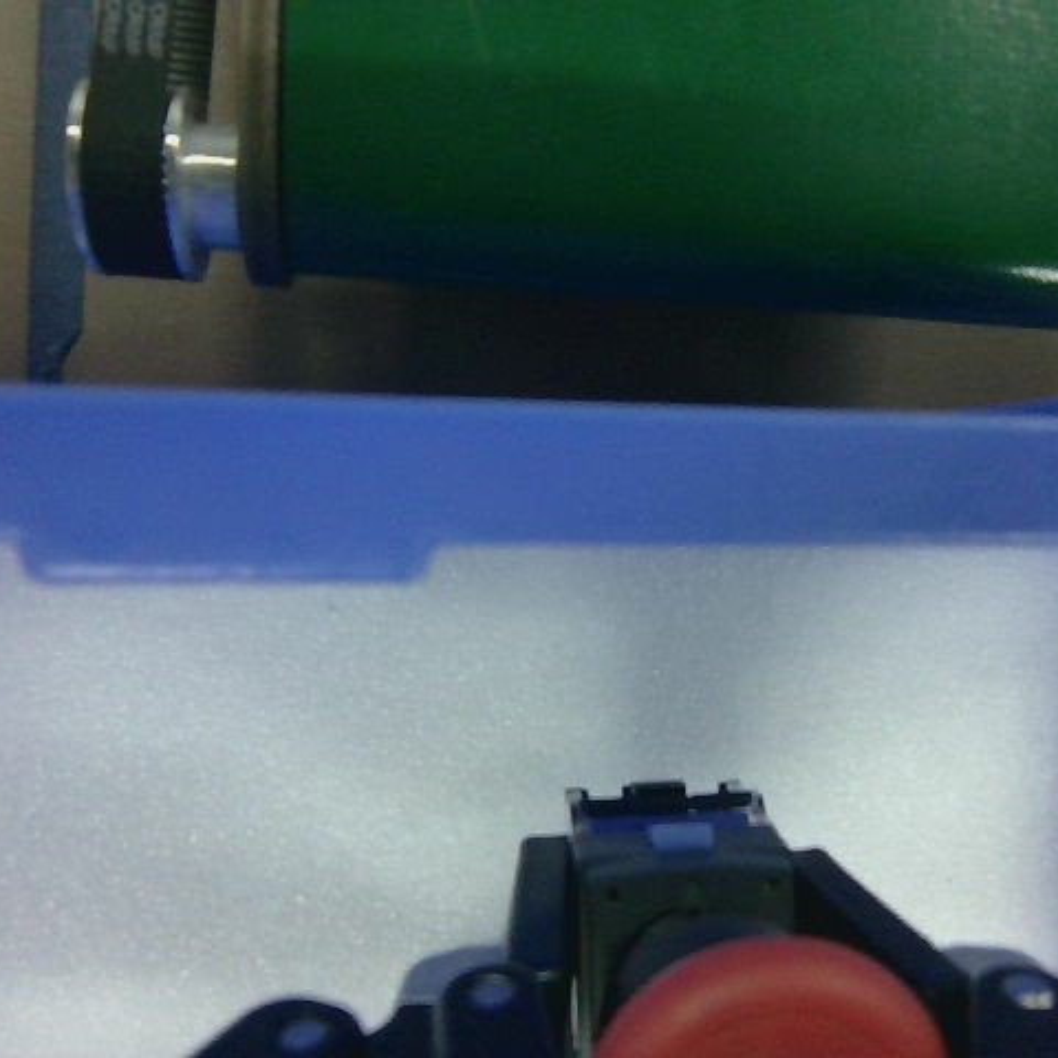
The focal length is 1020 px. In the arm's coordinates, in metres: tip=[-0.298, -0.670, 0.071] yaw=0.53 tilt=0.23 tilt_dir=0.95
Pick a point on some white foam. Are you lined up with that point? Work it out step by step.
White foam: pixel (186, 805)
Going straight down, the gripper lands at: (680, 900)
Offset right in the picture ≈ -0.085 m
Offset up in the picture ≈ 0.006 m
Picture right, in the arm's axes = (cos(yaw), sin(yaw)) = (cos(0.53), sin(0.53)) = (0.863, 0.506)
Picture up, in the arm's axes = (-sin(yaw), cos(yaw)) = (-0.506, 0.863)
Move = offset right · picture right + offset up · picture up = -0.085 · (0.863, 0.506) + 0.006 · (-0.506, 0.863) = (-0.076, -0.038) m
Goal = tip + move = (-0.298, -0.670) + (-0.076, -0.038) = (-0.374, -0.708) m
Length of the move = √((-0.076)² + (-0.038)²) = 0.085 m
Lined up (within 0.02 m)? 0.085 ≥ 0.02, so no
